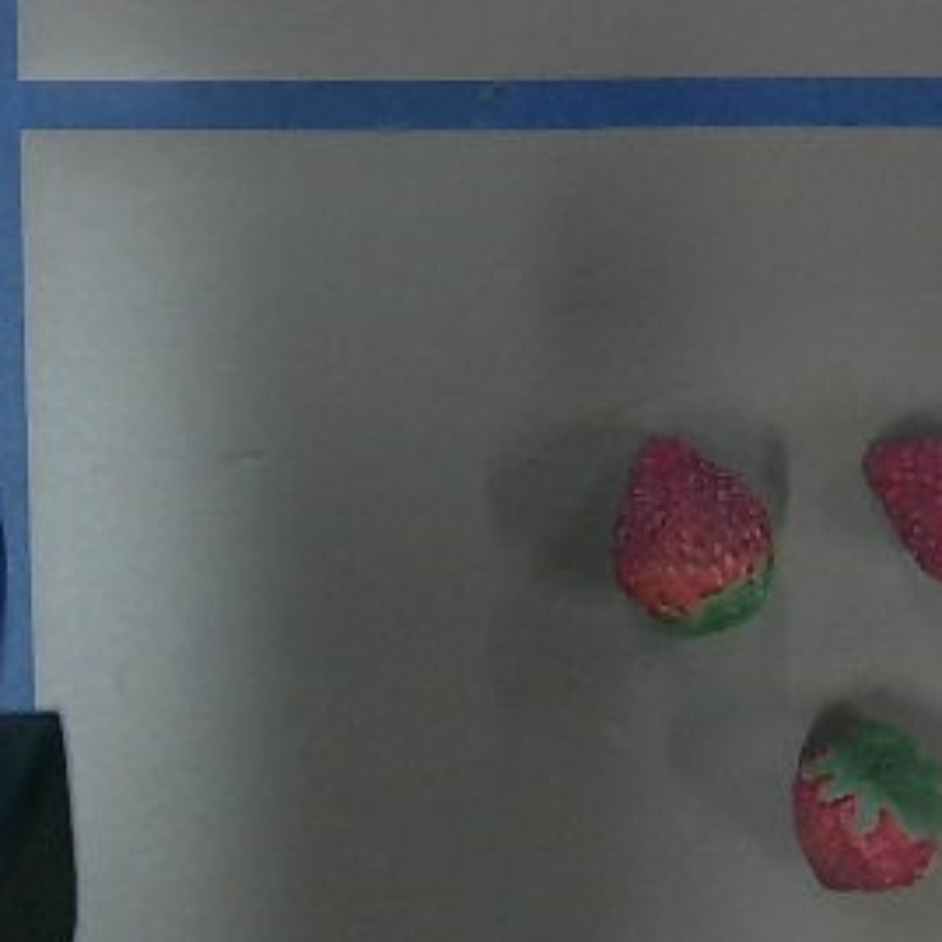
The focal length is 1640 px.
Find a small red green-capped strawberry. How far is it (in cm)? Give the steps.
Location: (695, 541)
Opposite edges: (693, 449), (693, 632)
Apparent span = 632 − 449 = 183 px
Physical span ≈ 3.5 cm
Depth = focal length × physical span ÷ apparent span = 1640 × 3.5 ÷ 183 = 31.4 cm
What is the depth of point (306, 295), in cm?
33.3
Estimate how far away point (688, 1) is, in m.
0.32
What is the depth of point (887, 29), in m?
0.32
